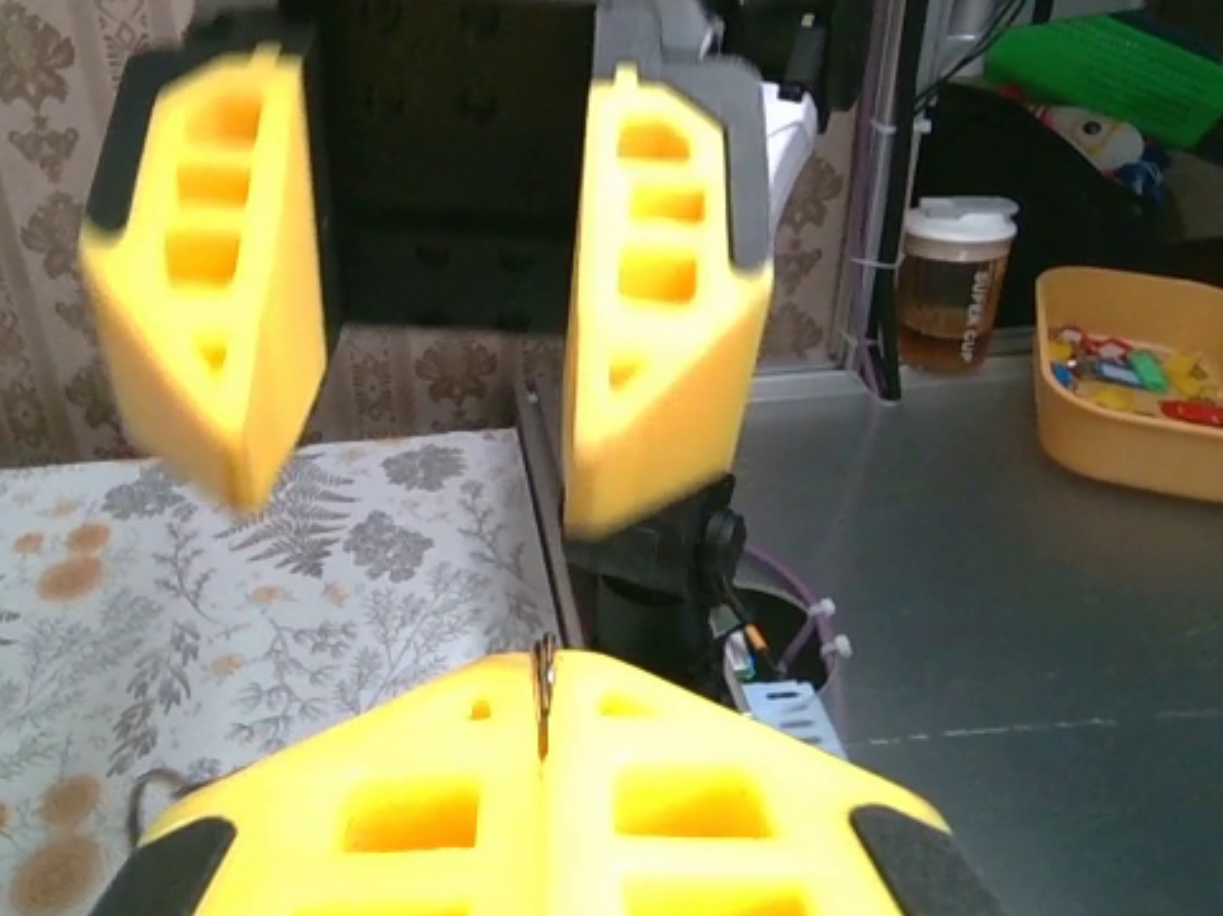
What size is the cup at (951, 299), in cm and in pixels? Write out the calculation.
True size: about 14.4 cm
Opposite edges: (944, 372), (963, 198)
Size in pixels = sqrt((963 - 944)^2 + (372 - 198)^2) = 175 px
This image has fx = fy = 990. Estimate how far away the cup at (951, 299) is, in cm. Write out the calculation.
Depth = focal length * true size / size in pixels = 990 * 14.4 / 175 = 81.5 cm
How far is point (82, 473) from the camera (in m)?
0.743
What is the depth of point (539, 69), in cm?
16.7
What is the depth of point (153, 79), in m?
0.144
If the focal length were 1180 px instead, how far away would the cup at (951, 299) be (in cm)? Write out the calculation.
Depth = focal length * true size / size in pixels = 1180 * 14.4 / 175 = 97.1 cm
